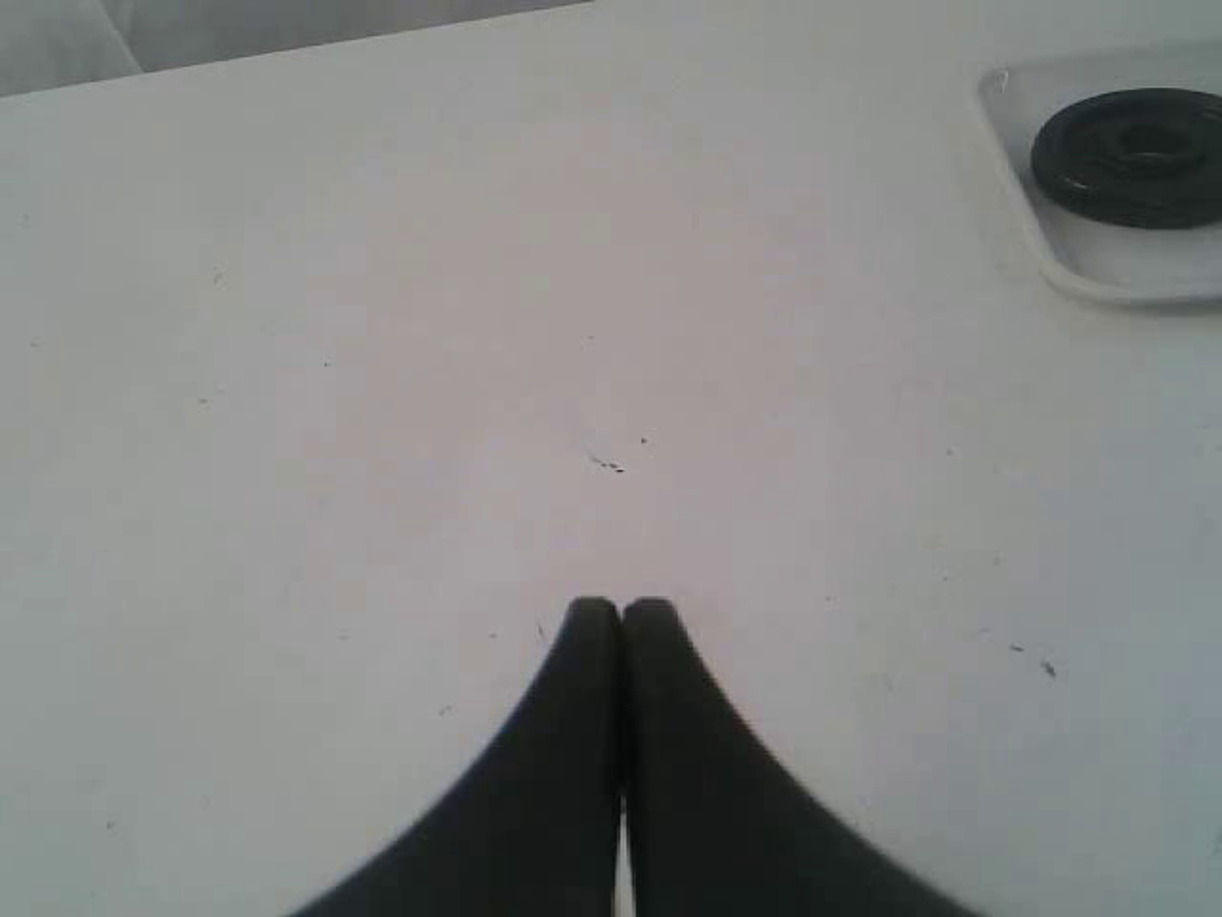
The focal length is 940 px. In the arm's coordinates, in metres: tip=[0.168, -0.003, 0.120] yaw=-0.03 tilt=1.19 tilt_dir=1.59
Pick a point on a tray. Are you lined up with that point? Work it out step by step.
Tray: at (1098, 281)
Going straight down, the gripper lands: below the image
Gap right in the image ≈ 0.171 m
Gap up in the image ≈ 0.234 m
Image right, in the arm's axes = (cos(yaw), sin(yaw)) = (cos(-0.03), sin(-0.03)) = (1.000, -0.030)
Image up, in the arm's axes = (-sin(yaw), cos(yaw)) = (0.030, 1.000)
Move = gap right * image right + gap up * image up = 0.171 * (1.000, -0.030) + 0.234 * (0.030, 1.000) = (0.178, 0.229) m
Target = tip + move = (0.168, -0.003) + (0.178, 0.229) = (0.346, 0.226) m
Distance to move = sqrt(0.178^2 + 0.229^2) = 0.290 m
Lined up (within 0.02 m)? 0.290 >= 0.02, so no
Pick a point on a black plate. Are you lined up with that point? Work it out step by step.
Black plate: at (1131, 159)
Going straight down, the gripper lands: below the image
Gap right in the image ≈ 0.202 m
Gap up in the image ≈ 0.295 m
Image right, in the arm's axes = (cos(yaw), sin(yaw)) = (cos(-0.03), sin(-0.03)) = (1.000, -0.030)
Image up, in the arm's axes = (-sin(yaw), cos(yaw)) = (0.030, 1.000)
Move = gap right * image right + gap up * image up = 0.202 * (1.000, -0.030) + 0.295 * (0.030, 1.000) = (0.211, 0.289) m
Target = tip + move = (0.168, -0.003) + (0.211, 0.289) = (0.379, 0.286) m
Distance to move = sqrt(0.211^2 + 0.289^2) = 0.358 m
Lined up (within 0.02 m)? 0.358 >= 0.02, so no
